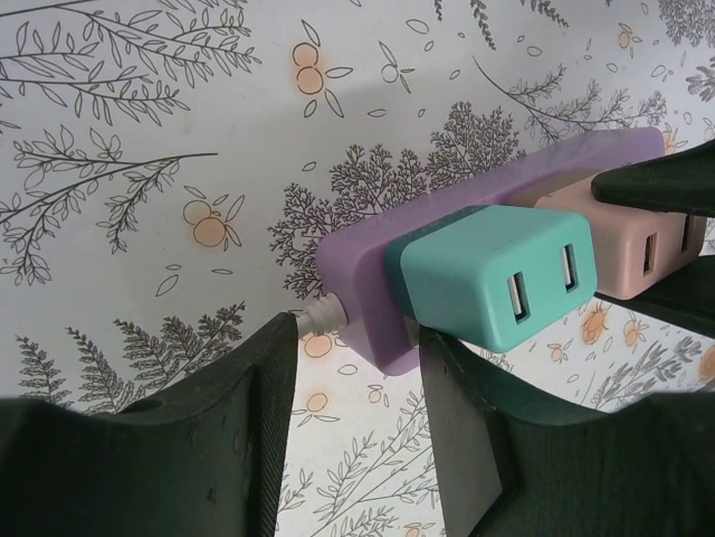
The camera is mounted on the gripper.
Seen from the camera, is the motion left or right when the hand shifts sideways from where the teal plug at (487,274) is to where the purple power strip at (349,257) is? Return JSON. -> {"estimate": "left"}
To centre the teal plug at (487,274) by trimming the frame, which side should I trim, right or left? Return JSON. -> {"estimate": "left"}
